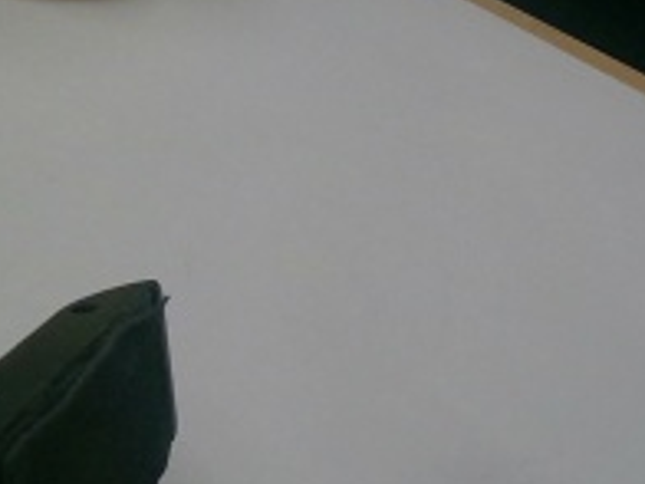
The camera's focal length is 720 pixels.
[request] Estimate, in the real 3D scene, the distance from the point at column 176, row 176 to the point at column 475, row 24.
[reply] 26.0 centimeters
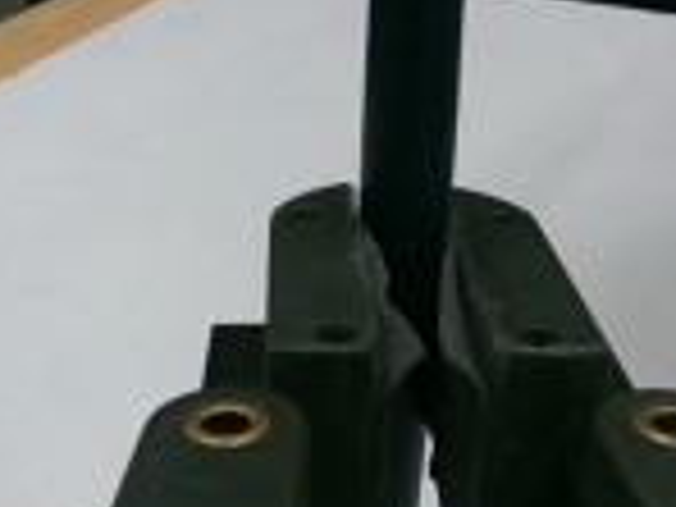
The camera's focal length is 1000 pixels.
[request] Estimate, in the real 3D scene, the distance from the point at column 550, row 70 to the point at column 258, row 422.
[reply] 42.0 centimeters
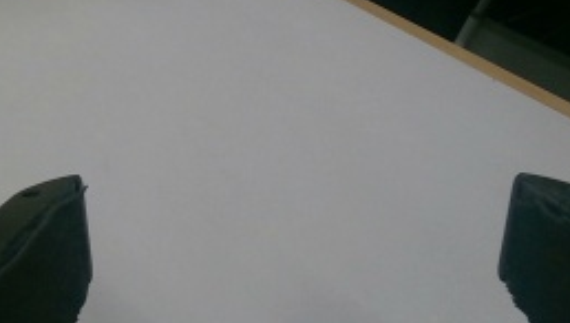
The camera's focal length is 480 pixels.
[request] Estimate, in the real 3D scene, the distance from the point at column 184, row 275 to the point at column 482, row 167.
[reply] 19.4 centimeters
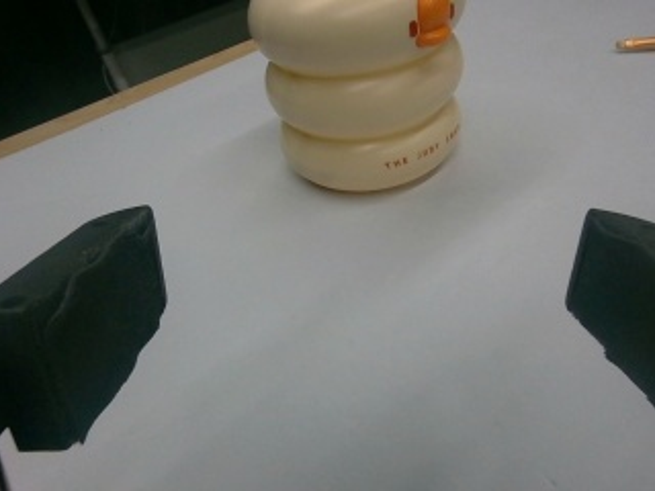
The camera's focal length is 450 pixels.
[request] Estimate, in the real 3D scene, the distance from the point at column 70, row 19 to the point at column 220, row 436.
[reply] 160.8 centimeters
